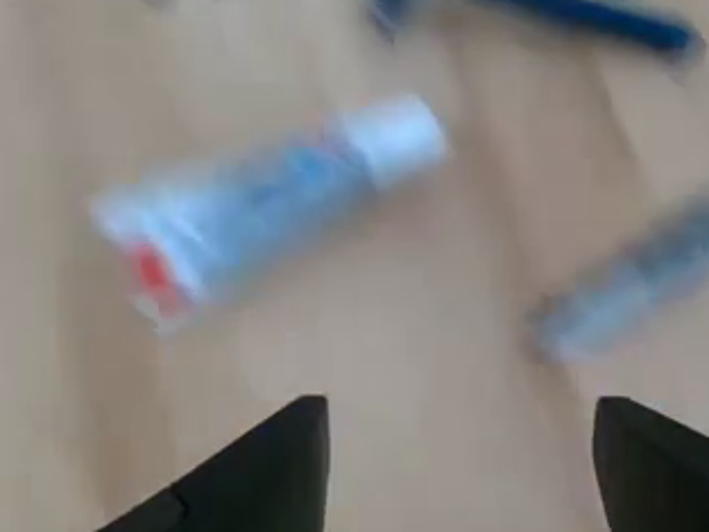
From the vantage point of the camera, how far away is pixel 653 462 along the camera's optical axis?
0.271 feet

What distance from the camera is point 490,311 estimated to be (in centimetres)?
22.5

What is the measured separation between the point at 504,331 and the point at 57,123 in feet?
0.507

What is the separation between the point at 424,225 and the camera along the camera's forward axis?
0.233 m

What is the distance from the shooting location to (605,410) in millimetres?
99

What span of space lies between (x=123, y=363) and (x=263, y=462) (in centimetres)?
14.5

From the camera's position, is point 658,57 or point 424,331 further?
point 658,57

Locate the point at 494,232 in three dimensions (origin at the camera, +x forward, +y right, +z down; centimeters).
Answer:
(23.4, 4.5, -1.1)

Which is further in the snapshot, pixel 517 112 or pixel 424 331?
pixel 517 112

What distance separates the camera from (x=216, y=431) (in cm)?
21.0

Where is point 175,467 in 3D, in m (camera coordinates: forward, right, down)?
(0.206, -0.050, 0.057)

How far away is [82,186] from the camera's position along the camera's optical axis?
233 mm

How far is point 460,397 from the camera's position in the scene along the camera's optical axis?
0.709 feet

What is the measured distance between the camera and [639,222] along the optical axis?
0.779 feet

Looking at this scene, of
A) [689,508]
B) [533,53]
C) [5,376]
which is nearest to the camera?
[689,508]

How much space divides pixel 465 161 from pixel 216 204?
0.082 m

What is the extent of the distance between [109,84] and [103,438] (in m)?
0.113
